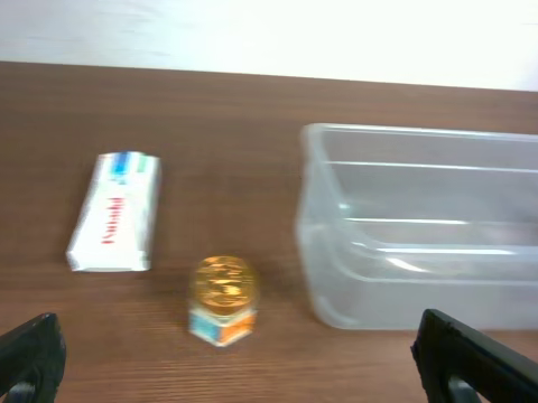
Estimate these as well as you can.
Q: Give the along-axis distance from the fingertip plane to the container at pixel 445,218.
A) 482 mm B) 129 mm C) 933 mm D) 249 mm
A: D) 249 mm
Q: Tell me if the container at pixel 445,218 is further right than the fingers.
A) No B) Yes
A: B) Yes
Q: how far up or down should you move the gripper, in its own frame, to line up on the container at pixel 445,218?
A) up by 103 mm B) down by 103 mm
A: B) down by 103 mm
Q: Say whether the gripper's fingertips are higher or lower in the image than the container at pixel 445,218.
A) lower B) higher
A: A) lower
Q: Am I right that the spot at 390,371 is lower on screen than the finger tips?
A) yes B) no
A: A) yes
